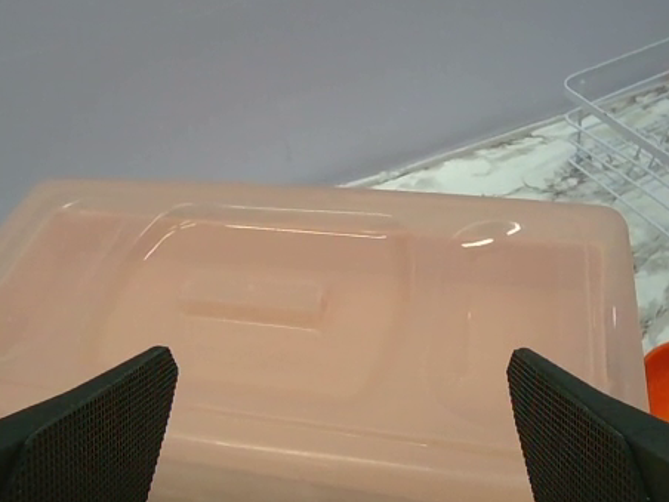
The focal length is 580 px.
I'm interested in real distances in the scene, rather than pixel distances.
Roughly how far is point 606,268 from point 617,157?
44.1 centimetres

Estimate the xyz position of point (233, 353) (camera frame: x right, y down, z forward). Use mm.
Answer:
(-52, 53, 298)

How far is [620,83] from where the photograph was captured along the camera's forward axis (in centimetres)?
75.9

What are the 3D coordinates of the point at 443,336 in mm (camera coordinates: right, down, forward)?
(54, 43, 283)

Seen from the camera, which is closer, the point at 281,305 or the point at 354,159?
the point at 281,305

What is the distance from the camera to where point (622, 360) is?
0.859ft

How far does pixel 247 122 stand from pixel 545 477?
0.56 meters

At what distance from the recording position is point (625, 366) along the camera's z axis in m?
0.26

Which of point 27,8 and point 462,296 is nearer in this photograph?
point 462,296

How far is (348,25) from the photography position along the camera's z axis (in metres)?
0.60

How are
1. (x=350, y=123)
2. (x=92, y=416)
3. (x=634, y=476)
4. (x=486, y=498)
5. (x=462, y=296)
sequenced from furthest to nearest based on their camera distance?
1. (x=350, y=123)
2. (x=462, y=296)
3. (x=486, y=498)
4. (x=92, y=416)
5. (x=634, y=476)

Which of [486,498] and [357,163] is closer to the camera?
[486,498]

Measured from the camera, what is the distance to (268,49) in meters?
0.58

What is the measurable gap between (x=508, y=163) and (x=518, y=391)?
0.60 meters

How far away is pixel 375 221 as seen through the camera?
13.52 inches

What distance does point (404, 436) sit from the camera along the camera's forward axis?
25.0 centimetres

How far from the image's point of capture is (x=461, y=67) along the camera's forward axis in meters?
0.67

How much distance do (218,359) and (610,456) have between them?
236mm

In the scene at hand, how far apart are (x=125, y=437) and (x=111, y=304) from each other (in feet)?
0.74

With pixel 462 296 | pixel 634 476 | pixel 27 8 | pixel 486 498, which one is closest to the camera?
pixel 634 476

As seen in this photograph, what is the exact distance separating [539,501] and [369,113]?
1.919 feet

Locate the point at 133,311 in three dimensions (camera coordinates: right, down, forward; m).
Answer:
(-0.111, 0.034, 0.326)

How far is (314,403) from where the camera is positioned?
0.27 metres
